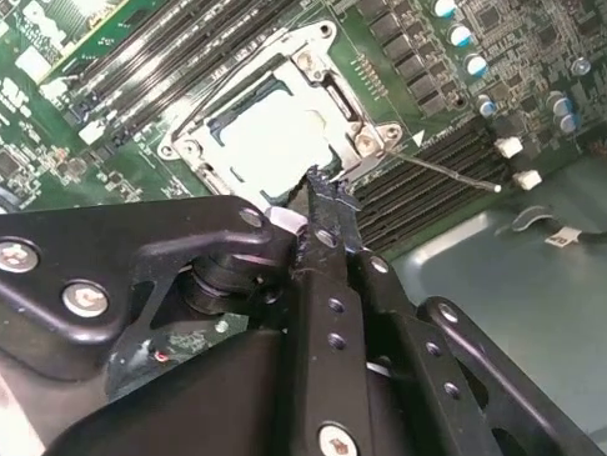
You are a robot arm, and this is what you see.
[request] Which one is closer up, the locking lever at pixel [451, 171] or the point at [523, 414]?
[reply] the point at [523, 414]
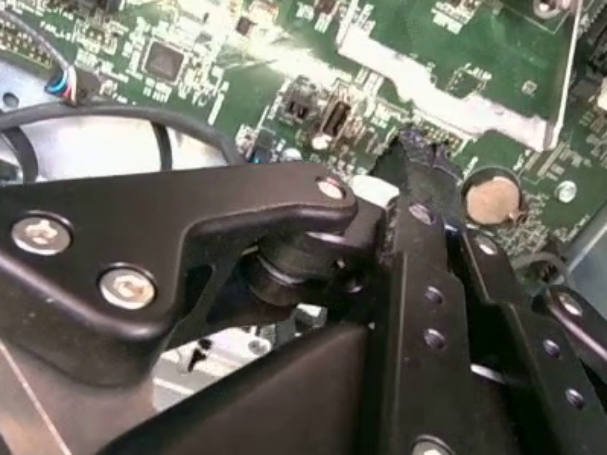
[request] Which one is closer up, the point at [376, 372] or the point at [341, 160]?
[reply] the point at [376, 372]
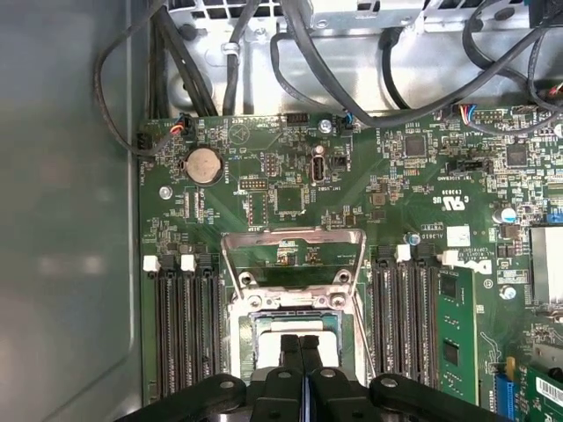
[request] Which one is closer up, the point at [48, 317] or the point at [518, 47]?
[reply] the point at [48, 317]
